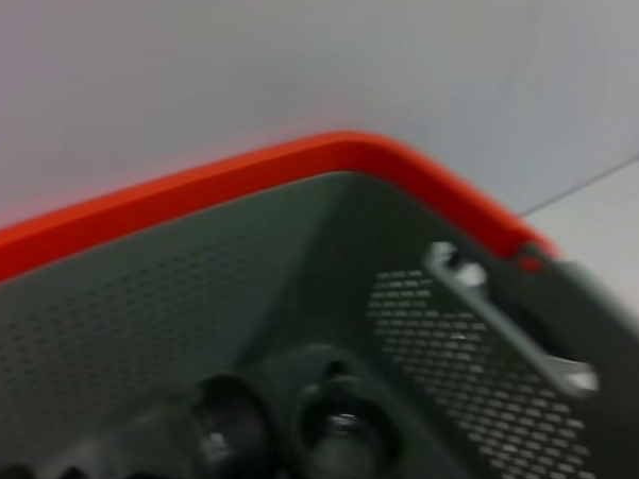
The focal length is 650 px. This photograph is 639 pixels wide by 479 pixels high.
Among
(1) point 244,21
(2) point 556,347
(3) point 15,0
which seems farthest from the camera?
(2) point 556,347

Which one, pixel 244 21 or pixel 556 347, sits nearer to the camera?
pixel 244 21

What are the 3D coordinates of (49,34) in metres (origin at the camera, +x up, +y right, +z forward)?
(0.081, -0.106, 0.255)

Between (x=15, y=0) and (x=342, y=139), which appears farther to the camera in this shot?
(x=342, y=139)

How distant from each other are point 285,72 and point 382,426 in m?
0.23

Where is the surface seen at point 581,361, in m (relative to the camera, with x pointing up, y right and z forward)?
(-0.060, 0.129, 0.325)

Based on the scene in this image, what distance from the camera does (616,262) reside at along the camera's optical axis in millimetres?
595

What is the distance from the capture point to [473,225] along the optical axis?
0.35 m

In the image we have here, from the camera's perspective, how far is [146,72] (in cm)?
28.9

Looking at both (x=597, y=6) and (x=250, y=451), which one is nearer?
(x=250, y=451)

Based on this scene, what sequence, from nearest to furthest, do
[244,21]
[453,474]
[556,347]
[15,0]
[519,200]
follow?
[15,0], [244,21], [556,347], [453,474], [519,200]

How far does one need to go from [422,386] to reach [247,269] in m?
0.14

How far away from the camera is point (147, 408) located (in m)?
0.43

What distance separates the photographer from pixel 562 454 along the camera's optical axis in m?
0.36

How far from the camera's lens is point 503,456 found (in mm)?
399

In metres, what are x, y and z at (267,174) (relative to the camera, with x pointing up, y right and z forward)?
(0.036, -0.029, 0.354)

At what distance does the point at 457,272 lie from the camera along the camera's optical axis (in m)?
0.39

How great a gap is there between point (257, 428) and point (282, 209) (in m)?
0.13

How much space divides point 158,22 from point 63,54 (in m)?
0.04

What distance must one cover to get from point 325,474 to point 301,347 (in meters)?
0.12

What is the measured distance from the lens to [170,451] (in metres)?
0.41

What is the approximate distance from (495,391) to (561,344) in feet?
0.21

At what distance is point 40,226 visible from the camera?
0.955 feet
